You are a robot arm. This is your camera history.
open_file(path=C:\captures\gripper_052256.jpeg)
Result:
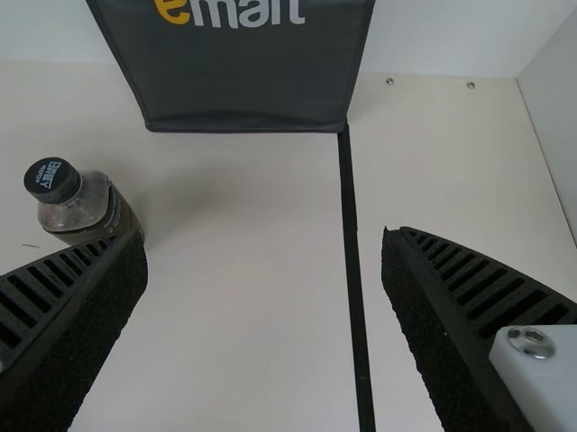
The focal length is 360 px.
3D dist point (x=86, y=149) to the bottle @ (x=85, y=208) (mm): 223
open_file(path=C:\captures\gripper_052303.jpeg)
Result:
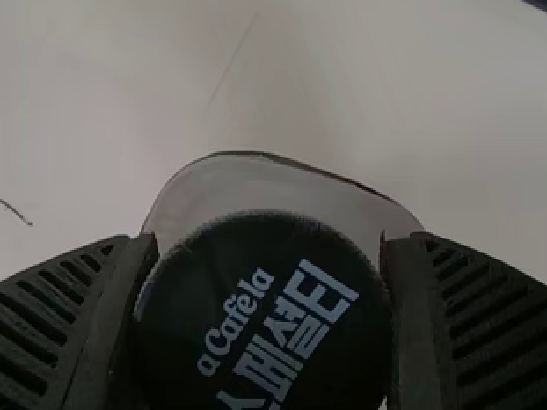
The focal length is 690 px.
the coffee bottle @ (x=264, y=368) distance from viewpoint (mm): 96
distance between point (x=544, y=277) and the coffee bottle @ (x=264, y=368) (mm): 223
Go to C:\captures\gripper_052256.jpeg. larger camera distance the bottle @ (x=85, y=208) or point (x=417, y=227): point (x=417, y=227)
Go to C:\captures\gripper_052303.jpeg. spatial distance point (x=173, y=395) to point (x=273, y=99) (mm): 210
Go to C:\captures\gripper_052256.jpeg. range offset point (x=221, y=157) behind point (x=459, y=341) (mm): 442
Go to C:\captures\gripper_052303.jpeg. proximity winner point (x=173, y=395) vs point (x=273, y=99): point (x=173, y=395)
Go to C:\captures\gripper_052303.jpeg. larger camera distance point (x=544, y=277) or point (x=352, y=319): point (x=544, y=277)
